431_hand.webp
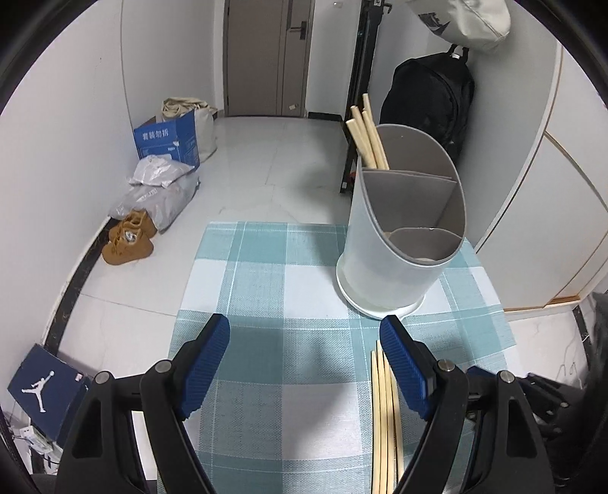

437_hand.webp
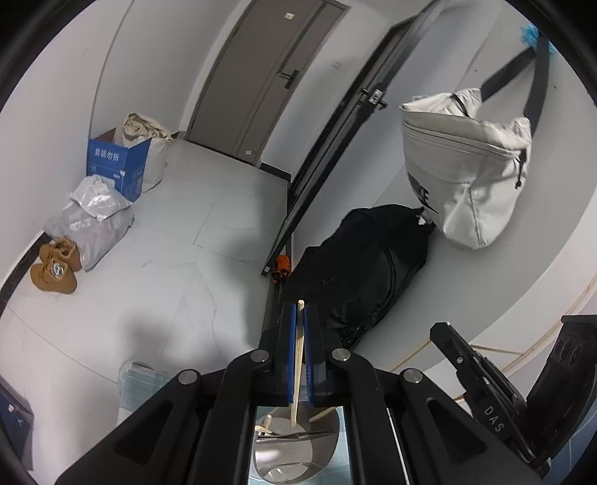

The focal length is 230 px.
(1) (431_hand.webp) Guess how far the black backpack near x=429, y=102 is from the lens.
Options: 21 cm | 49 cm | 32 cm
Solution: 32 cm
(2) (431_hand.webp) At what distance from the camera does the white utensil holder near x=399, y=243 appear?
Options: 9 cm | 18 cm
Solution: 18 cm
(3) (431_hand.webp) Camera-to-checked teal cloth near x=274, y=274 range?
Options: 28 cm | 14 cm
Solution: 28 cm
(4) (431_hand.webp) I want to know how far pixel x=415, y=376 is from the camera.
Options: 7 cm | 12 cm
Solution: 7 cm
